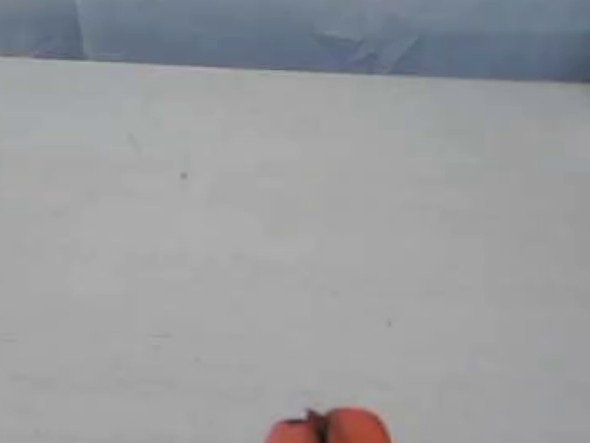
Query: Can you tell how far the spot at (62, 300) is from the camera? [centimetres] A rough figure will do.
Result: approx. 43 cm
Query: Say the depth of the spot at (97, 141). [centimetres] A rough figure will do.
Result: approx. 57 cm
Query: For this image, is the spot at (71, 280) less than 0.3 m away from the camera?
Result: no
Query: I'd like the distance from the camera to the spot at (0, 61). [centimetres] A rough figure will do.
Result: approx. 68 cm
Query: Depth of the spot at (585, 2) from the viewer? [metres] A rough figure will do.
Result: approx. 0.71 m
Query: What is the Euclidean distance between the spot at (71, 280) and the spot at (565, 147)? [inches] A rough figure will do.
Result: approx. 14 in
